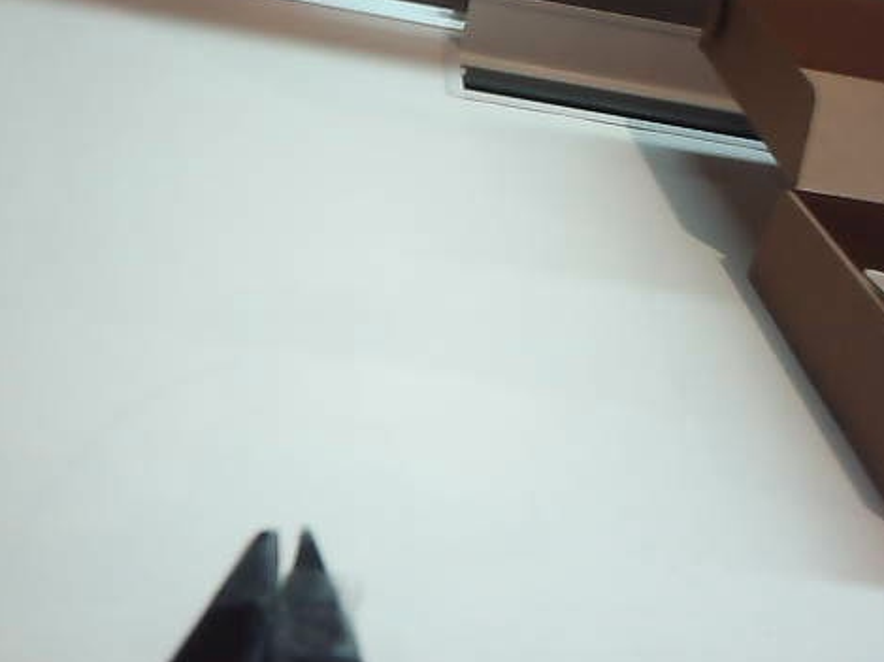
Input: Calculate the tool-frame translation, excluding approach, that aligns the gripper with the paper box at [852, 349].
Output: 9.6 inches right; 7.1 inches down
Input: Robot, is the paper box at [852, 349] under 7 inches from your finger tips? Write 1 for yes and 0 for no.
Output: 0
